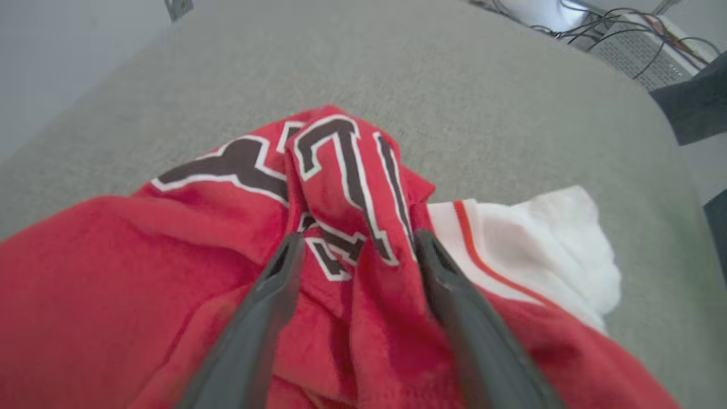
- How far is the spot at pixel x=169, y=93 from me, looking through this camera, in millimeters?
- About 175mm.
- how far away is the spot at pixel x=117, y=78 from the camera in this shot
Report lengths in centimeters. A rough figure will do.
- About 18cm.
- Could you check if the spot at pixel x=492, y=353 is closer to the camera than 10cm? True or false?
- True.
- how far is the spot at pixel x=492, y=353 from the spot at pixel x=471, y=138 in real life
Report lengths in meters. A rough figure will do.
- About 0.15m.
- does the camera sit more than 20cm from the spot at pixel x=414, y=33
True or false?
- True.
